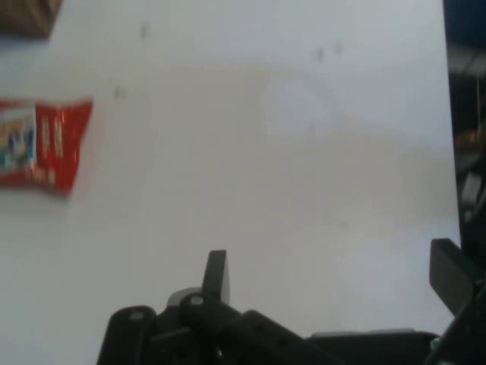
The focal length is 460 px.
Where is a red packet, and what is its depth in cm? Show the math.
Position in the image: (41, 133)
Opposite edges: (45, 187), (46, 103)
Size in pixels = sqrt((46 - 45)**2 + (187 - 103)**2) = 84 px
Actual size ~ 7.6 cm
Distance = focal length * actual size / size in pixels = 460 * 7.6 / 84 = 41.6 cm
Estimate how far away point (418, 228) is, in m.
0.399
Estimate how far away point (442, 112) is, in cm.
44.0
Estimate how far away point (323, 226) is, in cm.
39.8
